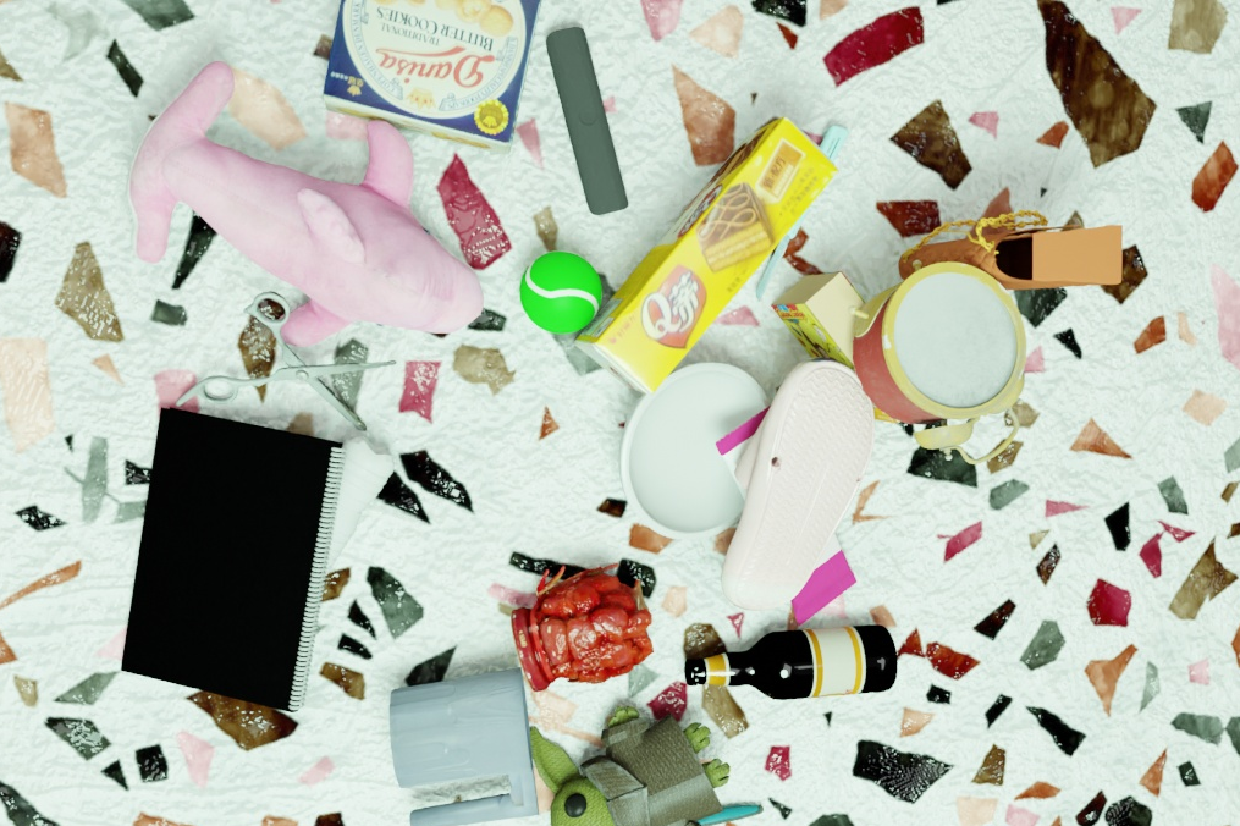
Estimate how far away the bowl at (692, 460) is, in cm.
93.0
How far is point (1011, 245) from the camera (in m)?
0.885
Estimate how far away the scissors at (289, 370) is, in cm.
84.9
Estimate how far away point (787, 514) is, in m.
0.951
